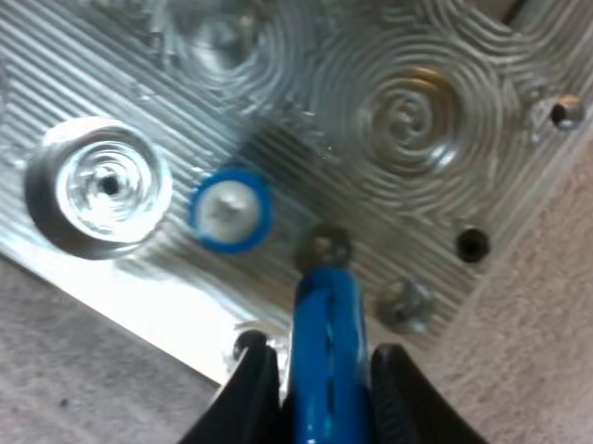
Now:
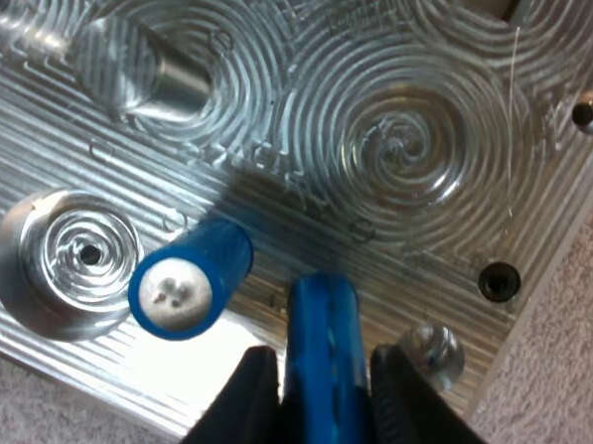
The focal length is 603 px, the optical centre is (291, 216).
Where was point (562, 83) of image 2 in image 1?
[547, 85]
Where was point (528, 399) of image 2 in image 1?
[468, 362]
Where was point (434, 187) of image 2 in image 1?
[430, 159]
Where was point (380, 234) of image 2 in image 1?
[380, 194]
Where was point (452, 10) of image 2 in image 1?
[467, 10]
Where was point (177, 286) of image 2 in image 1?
[230, 204]
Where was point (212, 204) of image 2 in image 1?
[236, 148]
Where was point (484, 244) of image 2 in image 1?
[464, 213]
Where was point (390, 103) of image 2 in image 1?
[404, 83]
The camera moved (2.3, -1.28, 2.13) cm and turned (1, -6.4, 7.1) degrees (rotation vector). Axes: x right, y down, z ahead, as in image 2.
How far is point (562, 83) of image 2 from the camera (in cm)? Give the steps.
In image 1: (547, 85)
Lens distortion: small
Without the rotation = (547, 85) rotated by (-1, 6.4, -7.1) degrees = (610, 53)
Parallax in x = 610 - 562 = 48 px
Pixels from centre = 610 - 291 = 319 px
Depth = (focal length * move right - pixels from centre * move ahead) / parallax = (603 * 2.3 - 319 * 2.13) / 48 = (1386.9 - 679.47) / 48 = 707.43 / 48 = 14.7 cm
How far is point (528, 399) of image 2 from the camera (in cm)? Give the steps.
In image 1: (468, 362)
Lens distortion: small
Without the rotation = (468, 362) rotated by (-1, 6.4, -7.1) degrees = (563, 351)
Parallax in y = 351 - 399 = -48 px
Pixels from centre = 351 - 216 = 135 px
Depth = (focal length * move down - pixels from centre * move ahead) / parallax = (603 * (-1.28) - 135 * 2.13) / (-48) = (-771.84 - 287.55) / (-48) = -1059.39 / (-48) = 22.1 cm
